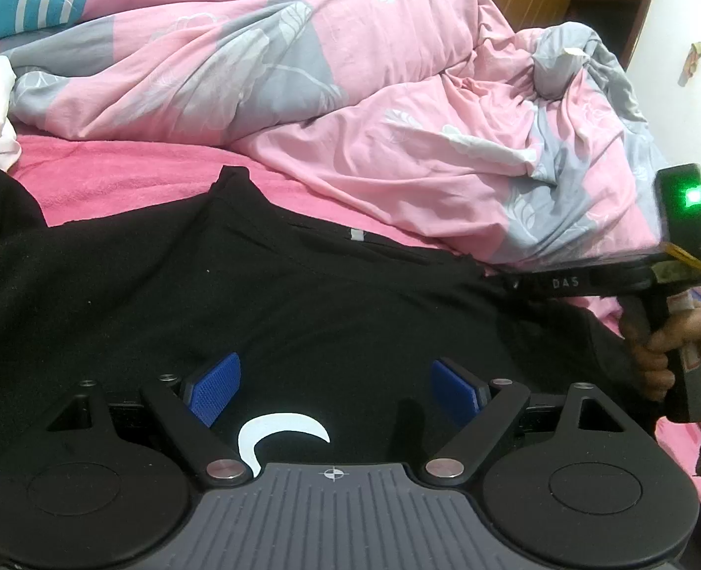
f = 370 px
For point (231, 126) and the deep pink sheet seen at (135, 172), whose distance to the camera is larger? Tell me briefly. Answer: Farther: point (231, 126)
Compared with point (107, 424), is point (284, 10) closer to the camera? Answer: No
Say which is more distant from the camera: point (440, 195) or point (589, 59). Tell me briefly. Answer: Farther: point (589, 59)
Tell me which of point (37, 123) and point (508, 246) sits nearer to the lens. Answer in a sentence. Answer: Point (37, 123) is in front.
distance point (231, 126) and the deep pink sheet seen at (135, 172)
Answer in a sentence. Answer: I'd say 11.1 centimetres.
